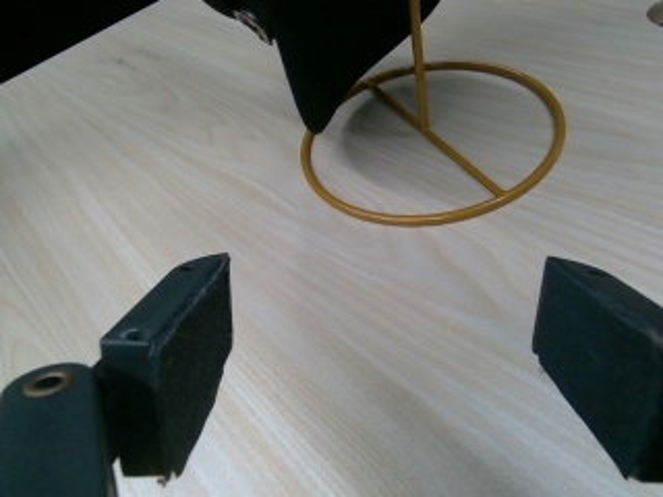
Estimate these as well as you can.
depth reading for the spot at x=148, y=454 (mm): 68
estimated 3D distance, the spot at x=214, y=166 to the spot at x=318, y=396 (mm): 188
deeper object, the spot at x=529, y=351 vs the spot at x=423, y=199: spot at x=423, y=199
